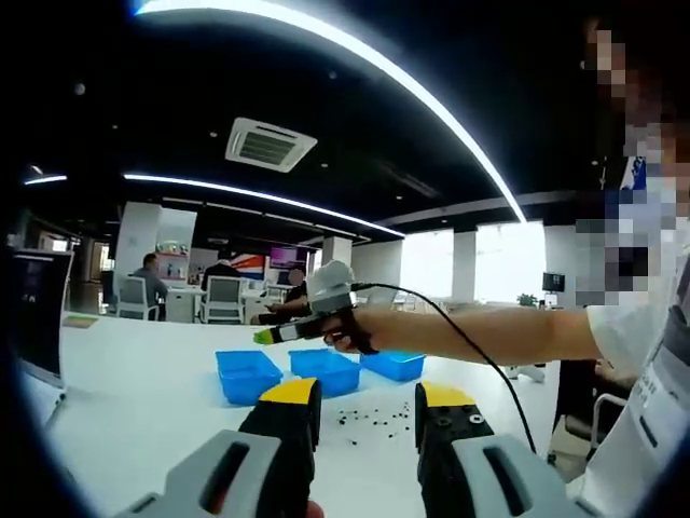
1. what is distance of the point at x=408, y=132 to the camera
6.7 feet
2. Range to the point at x=217, y=404?
1.0 feet
3. Depth reading at the point at x=399, y=264?
16.7 feet
4. Taking 30 feet as the threshold, is the point at x=215, y=237 beyond it from the camera? Reply YES or NO.
NO
5. Estimate the distance from the camera to the point at x=211, y=256.
14.7 feet
6. Compute the depth of the point at x=314, y=241 in camera coordinates.
17.5 feet
